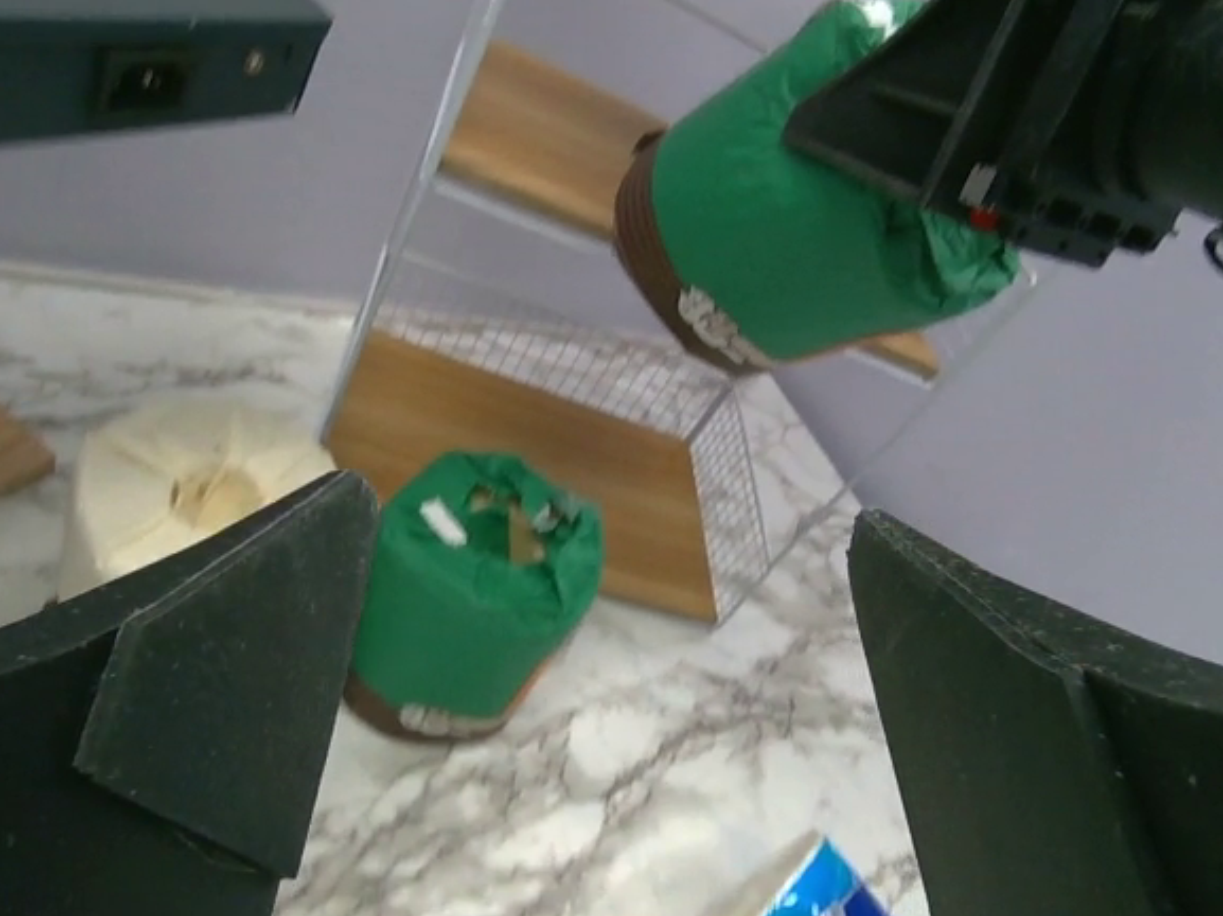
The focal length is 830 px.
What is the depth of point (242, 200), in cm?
57.8
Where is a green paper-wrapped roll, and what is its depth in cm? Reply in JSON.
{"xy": [488, 565], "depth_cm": 38.9}
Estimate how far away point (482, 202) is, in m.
0.378
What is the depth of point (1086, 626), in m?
0.090
